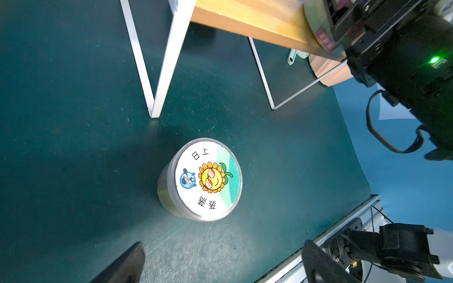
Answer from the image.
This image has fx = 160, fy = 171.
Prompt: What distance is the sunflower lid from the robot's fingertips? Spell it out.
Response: Seventy-two millimetres

